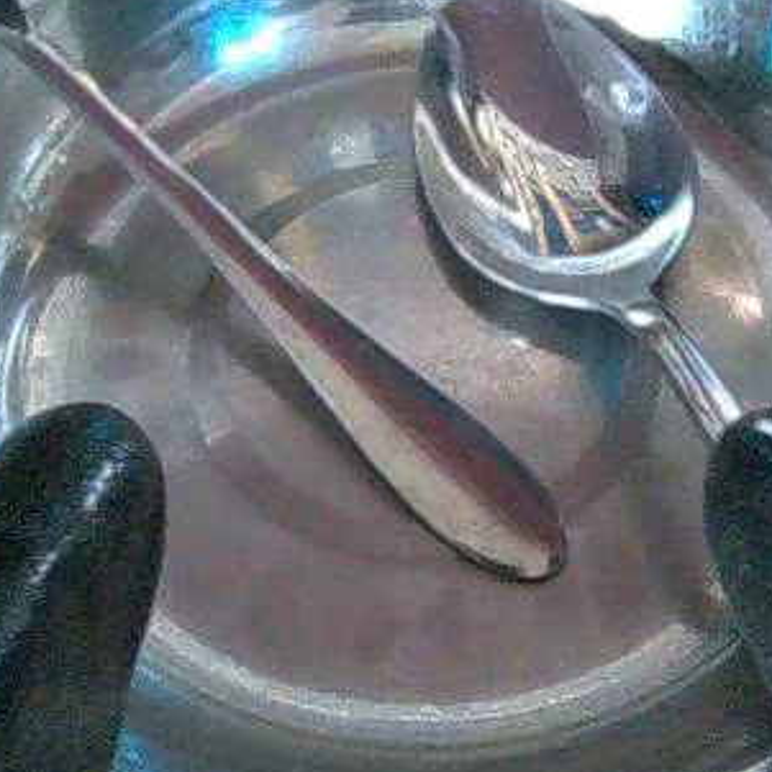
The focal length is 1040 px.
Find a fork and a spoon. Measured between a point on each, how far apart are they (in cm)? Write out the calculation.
Fork: pixel (301, 324), depth ≈ 15.1 cm
Spoon: pixel (560, 150), depth ≈ 16.1 cm
Difference across the image ≈ 4.9 cm
Depth difference = 16.1 - 15.1 = 1.0 cm
Distance = √(difference across the image² + depth difference²) = √(4.9² + 1.0²) = 5.0 cm
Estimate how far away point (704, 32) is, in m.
0.168
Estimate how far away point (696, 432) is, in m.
0.149
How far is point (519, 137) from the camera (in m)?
0.162
